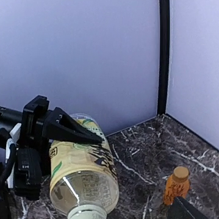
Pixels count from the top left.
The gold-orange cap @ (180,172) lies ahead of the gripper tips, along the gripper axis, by 277 mm.
